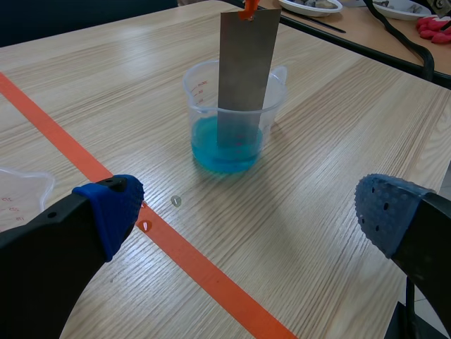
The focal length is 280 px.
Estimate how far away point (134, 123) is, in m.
0.336
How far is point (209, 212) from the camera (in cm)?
25.8
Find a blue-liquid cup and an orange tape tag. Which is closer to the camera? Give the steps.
Blue-liquid cup: pixel (229, 139), depth: about 25.4 cm
Orange tape tag: pixel (254, 318), depth: about 19.9 cm
Compare the depths: 19.9 < 25.4
Closer to the camera: orange tape tag
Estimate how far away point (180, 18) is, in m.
0.582
